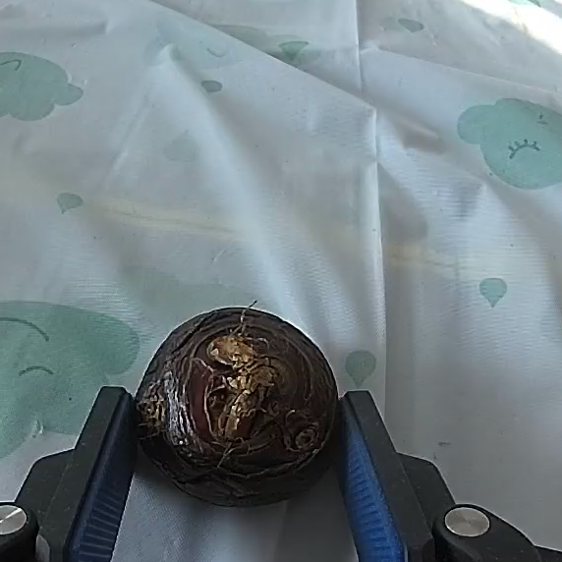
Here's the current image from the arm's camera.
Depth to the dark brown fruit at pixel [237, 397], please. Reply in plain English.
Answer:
Depth: 10.5 centimetres.
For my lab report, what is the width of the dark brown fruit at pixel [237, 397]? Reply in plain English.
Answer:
Best guess: 3.8 centimetres.
